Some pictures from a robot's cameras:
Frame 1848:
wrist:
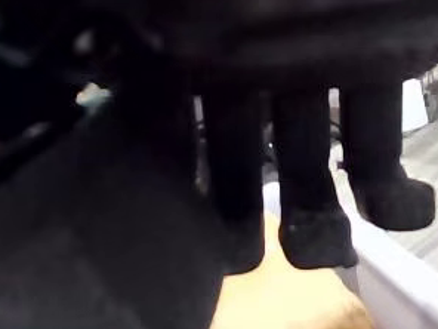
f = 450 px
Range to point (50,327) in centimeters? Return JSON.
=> {"value_cm": 6.0}
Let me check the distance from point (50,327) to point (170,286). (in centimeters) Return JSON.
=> {"value_cm": 1.8}
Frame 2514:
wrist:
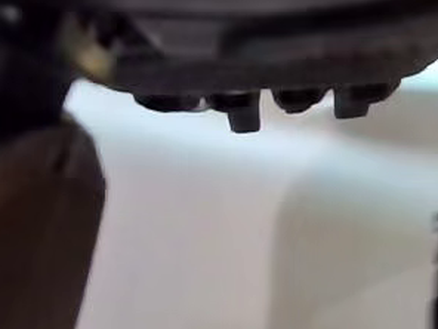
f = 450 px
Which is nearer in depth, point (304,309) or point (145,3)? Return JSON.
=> {"value": "point (145,3)"}
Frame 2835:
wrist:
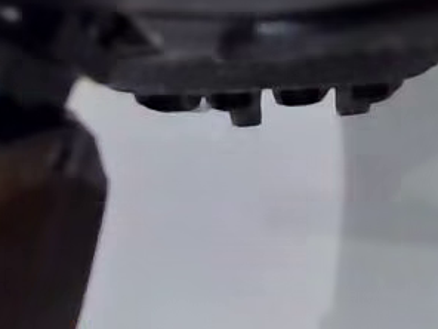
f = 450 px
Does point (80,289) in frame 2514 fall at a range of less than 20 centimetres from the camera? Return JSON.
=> {"value": true}
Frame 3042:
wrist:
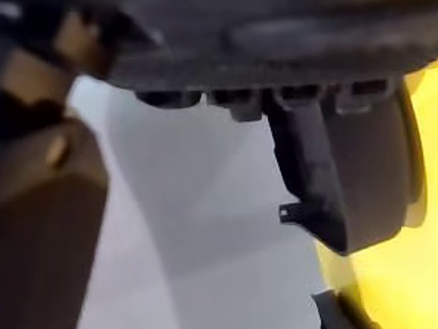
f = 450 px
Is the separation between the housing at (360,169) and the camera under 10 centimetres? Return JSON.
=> {"value": false}
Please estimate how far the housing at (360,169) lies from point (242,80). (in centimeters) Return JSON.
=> {"value_cm": 14.1}
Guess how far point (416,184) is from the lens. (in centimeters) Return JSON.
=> {"value_cm": 23.3}
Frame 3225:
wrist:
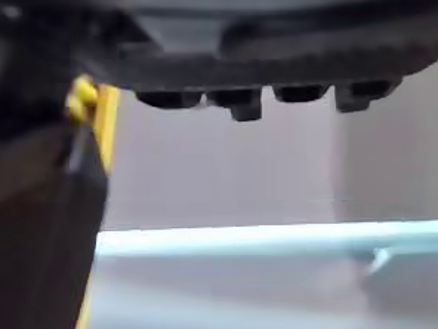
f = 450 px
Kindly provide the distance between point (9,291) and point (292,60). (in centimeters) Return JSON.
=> {"value_cm": 5.5}
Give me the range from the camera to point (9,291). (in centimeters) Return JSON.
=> {"value_cm": 5.2}
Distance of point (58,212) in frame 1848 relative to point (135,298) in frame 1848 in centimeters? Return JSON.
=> {"value_cm": 1.7}
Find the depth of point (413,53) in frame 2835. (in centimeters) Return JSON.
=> {"value_cm": 6.9}
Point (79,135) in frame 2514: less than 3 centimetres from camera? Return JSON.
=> {"value": false}
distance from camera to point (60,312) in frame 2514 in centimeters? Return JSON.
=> {"value_cm": 6.8}
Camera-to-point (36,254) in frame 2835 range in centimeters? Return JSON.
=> {"value_cm": 5.7}
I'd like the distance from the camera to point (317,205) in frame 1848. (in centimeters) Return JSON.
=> {"value_cm": 11.5}
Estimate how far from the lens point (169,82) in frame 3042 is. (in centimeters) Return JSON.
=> {"value_cm": 8.2}
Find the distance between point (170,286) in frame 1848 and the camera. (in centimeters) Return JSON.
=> {"value_cm": 7.0}
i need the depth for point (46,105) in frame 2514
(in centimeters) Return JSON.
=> {"value_cm": 6.2}
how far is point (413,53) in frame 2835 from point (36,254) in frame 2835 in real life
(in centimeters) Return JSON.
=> {"value_cm": 6.1}
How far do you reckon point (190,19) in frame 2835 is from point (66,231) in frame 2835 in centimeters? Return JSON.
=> {"value_cm": 3.3}
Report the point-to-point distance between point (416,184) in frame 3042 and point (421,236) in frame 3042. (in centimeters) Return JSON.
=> {"value_cm": 3.6}
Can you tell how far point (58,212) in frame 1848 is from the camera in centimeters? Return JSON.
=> {"value_cm": 6.1}
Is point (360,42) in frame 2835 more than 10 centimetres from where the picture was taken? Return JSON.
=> {"value": false}
